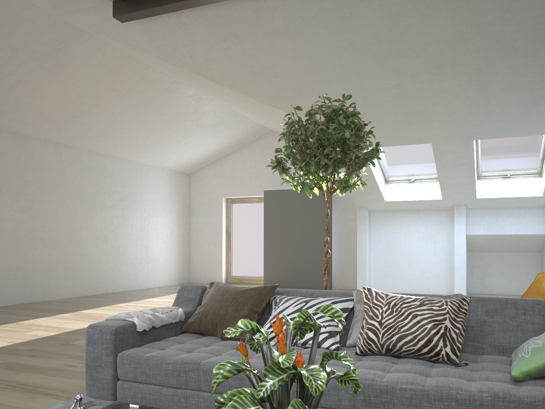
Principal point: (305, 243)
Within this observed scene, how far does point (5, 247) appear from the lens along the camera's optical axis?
7477 mm

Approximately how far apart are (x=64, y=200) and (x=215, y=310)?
6.91 meters

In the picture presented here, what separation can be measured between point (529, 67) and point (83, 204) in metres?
7.73

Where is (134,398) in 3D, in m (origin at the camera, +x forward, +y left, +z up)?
(2.42, 0.87, -0.79)

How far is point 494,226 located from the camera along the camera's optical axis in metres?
8.65

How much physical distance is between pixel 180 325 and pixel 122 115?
6.41m

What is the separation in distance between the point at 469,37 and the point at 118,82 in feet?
16.9

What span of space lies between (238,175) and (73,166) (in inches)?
153

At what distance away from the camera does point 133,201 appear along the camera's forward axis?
10.2 meters

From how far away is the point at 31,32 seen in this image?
18.8 feet

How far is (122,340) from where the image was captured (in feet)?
8.27

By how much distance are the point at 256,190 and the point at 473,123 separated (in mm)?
6034

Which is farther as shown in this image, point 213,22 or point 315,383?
point 213,22

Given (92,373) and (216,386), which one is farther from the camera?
(92,373)

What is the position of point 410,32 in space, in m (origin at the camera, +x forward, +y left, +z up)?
(5.13, -1.14, 2.29)

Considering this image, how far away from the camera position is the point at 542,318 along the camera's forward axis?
245 cm

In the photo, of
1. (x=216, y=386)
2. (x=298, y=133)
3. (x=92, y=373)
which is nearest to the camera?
(x=216, y=386)

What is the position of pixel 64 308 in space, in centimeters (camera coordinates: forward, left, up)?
(718, 366, -99)

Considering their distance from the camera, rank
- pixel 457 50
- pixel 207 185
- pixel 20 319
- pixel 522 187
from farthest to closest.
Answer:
1. pixel 207 185
2. pixel 522 187
3. pixel 20 319
4. pixel 457 50

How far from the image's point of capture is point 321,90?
6224mm

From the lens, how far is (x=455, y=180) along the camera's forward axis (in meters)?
7.93

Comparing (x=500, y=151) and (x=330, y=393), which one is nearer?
(x=330, y=393)

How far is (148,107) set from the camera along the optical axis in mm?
8304
